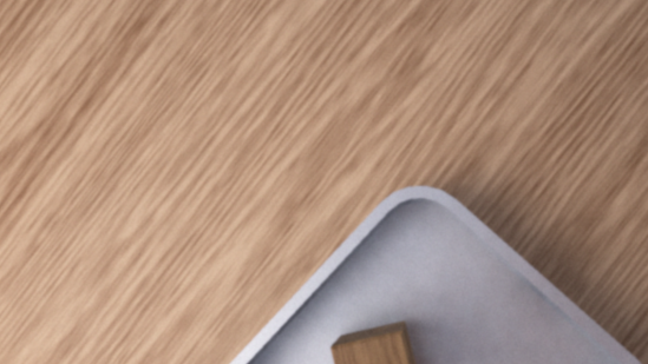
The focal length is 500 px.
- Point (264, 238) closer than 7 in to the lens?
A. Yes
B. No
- B. No
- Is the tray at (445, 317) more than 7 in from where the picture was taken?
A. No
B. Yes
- B. Yes
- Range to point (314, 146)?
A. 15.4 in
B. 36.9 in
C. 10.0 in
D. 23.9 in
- C. 10.0 in
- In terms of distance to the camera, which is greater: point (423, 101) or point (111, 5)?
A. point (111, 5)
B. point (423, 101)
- A. point (111, 5)
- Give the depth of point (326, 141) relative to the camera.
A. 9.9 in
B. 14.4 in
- A. 9.9 in
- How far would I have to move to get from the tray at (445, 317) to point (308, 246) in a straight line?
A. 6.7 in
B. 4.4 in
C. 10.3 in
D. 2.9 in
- D. 2.9 in
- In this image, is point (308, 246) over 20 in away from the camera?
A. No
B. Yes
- A. No
